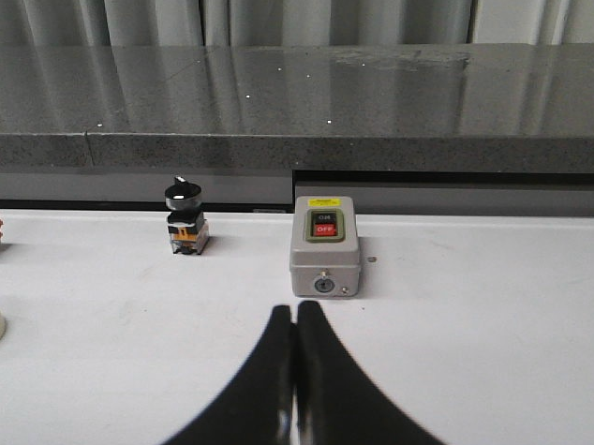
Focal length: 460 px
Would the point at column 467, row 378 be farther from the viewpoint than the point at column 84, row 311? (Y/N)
N.

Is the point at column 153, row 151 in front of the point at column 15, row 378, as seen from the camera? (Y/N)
N.

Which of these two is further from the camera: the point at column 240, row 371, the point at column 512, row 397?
The point at column 512, row 397.

